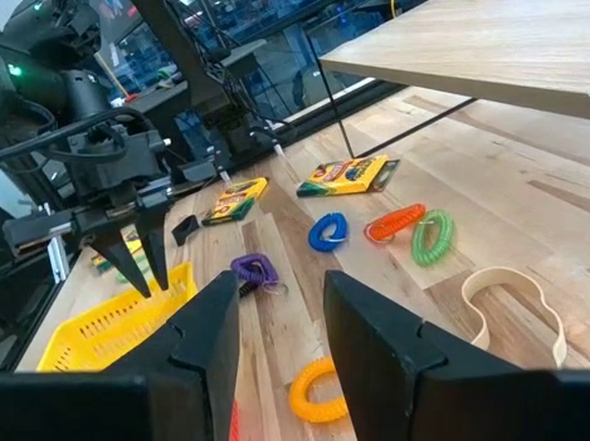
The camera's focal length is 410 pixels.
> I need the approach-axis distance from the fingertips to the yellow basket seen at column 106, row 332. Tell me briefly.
About 0.241 metres.
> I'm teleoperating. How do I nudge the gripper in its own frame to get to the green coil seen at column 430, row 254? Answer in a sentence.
You'd move 0.131 metres to the right, 0.087 metres down and 0.199 metres forward.
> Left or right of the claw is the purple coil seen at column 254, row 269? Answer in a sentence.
I'm going with left.
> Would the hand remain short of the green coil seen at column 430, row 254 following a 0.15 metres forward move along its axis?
yes
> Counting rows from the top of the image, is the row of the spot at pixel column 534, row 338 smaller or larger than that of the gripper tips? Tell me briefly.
The row number is larger for the spot at pixel column 534, row 338.
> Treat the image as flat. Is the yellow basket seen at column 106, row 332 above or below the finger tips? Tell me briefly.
The yellow basket seen at column 106, row 332 appears below the finger tips in the image.
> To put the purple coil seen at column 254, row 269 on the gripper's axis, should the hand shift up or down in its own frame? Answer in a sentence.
It's down in the gripper's frame.
